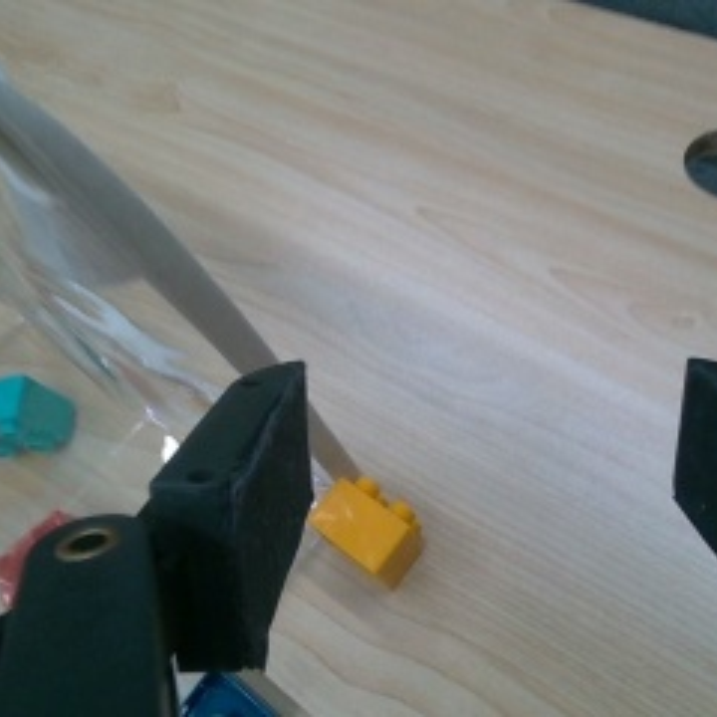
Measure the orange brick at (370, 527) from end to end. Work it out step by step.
Real size ≈ 3.8 cm
Opposite edges: (327, 494), (413, 559)
Size in pixels = √((413 - 327)² + (559 - 494)²) = 108 px
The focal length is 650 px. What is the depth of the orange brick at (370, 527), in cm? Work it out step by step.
Depth = focal length × real size / size in pixels = 650 × 3.8 / 108 = 22.9 cm
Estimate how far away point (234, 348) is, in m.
0.15
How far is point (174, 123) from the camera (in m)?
0.38
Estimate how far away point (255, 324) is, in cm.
30.1
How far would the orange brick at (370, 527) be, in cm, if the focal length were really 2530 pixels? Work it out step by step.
Depth = focal length × real size / size in pixels = 2530 × 3.8 / 108 = 89.0 cm
